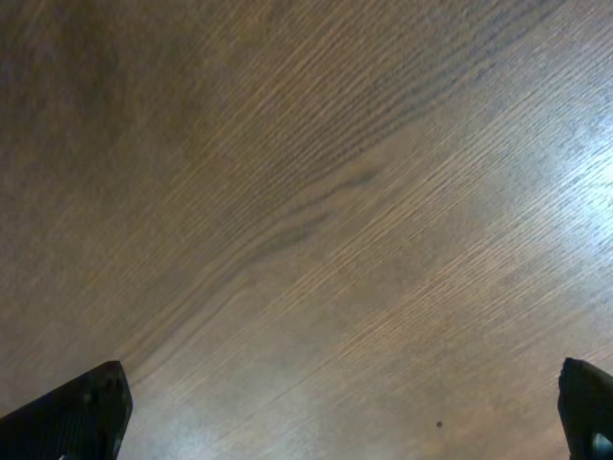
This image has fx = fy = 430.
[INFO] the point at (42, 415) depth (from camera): 7.5 cm
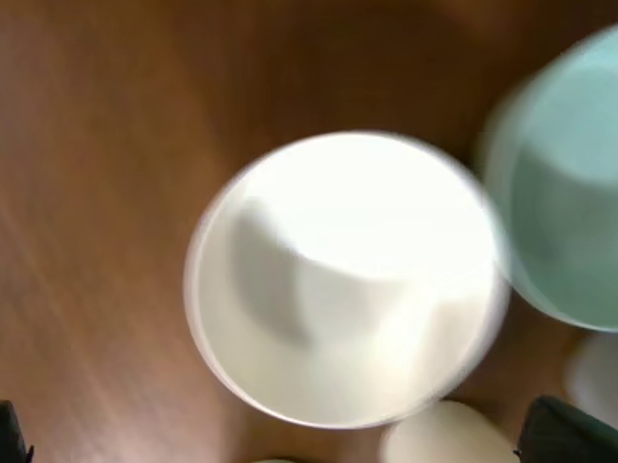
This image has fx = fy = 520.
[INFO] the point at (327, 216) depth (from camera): 24.3 cm
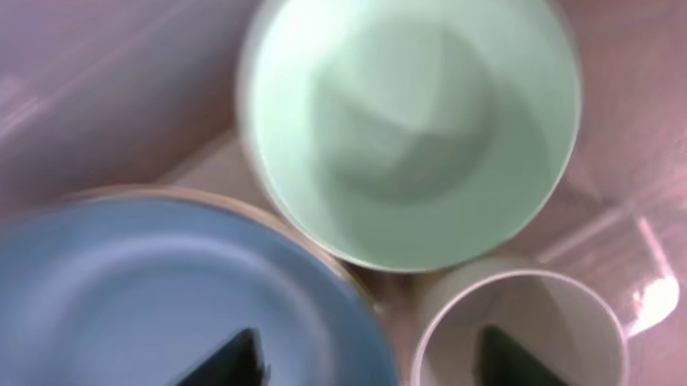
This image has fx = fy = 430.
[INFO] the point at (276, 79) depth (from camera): 17.0 cm
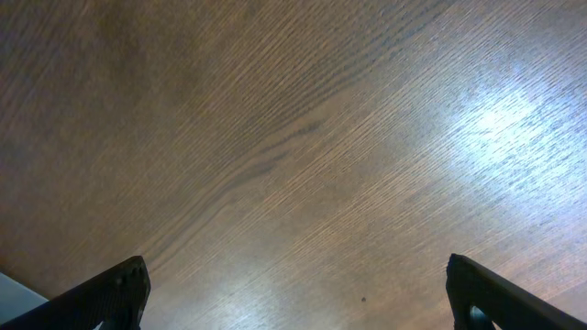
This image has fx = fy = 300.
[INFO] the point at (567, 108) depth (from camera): 21.4 cm
